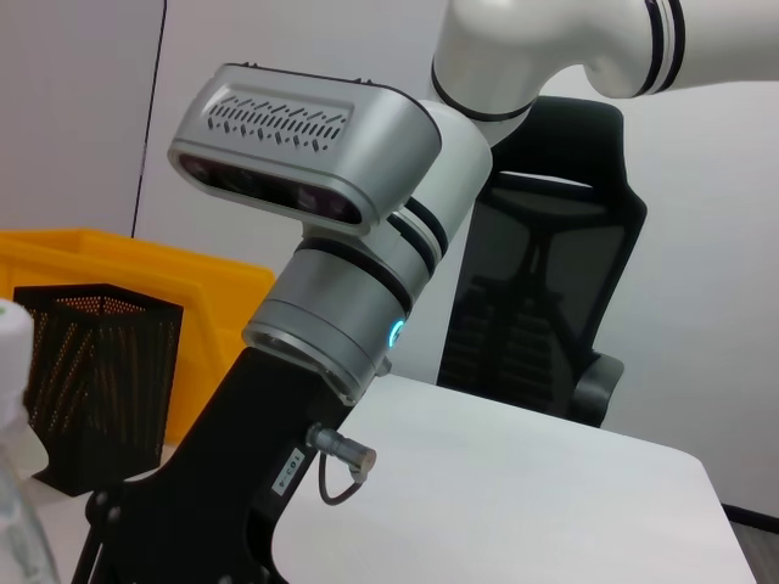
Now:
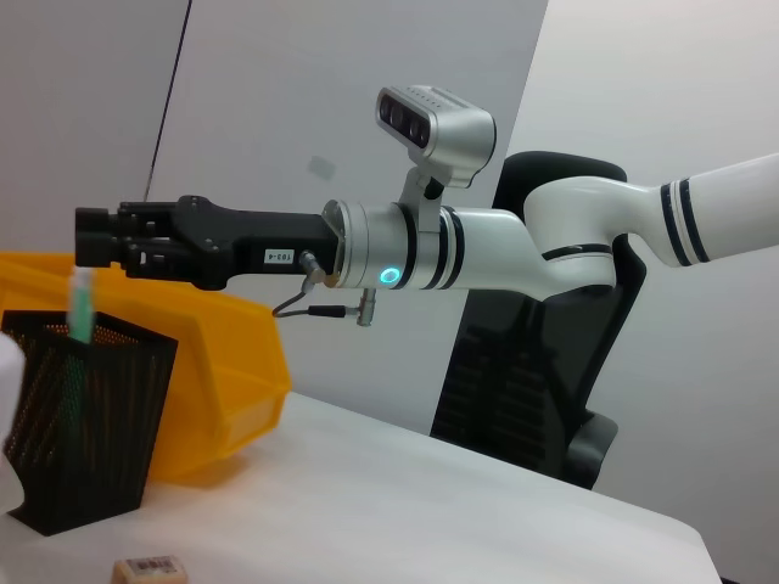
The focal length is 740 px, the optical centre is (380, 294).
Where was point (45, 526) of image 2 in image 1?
[71, 487]
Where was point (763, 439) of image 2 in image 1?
[772, 369]
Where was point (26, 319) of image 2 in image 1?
[36, 294]
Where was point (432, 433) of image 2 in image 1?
[438, 382]
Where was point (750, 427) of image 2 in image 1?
[758, 358]
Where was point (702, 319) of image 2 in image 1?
[707, 254]
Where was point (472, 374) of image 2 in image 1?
[479, 323]
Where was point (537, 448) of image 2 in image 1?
[546, 391]
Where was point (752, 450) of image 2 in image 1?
[761, 381]
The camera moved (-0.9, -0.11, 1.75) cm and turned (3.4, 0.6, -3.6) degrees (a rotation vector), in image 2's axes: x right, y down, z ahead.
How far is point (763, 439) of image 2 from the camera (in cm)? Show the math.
Match in image 1: (772, 369)
Lens distortion: small
Without the rotation = (772, 369) rotated by (-3.4, -0.6, 3.6) degrees = (759, 438)
Shift in x = 759 - 763 = -4 px, too small to triangulate
Depth ≈ 242.6 cm
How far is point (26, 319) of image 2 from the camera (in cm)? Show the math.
Match in image 1: (36, 294)
Lens distortion: small
Without the rotation = (36, 294) rotated by (-3.4, -0.6, 3.6) degrees = (26, 316)
Shift in y = 316 - 319 = -3 px, too small to triangulate
Depth ≈ 42.9 cm
